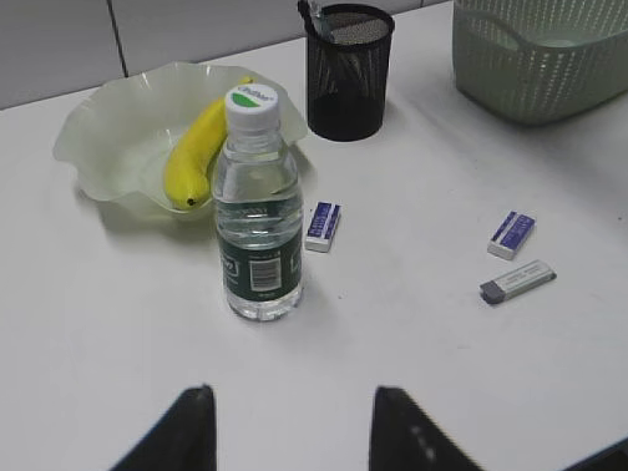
Estimate how much forward motion is left before the fingertips come level with the bottle. Roughly is fine. Reply in plain English. To be level with the bottle, the gripper must still advance 25 cm.
Check whether the bottle lies right of the TCP. Write 1 for yes and 0 for no. 0
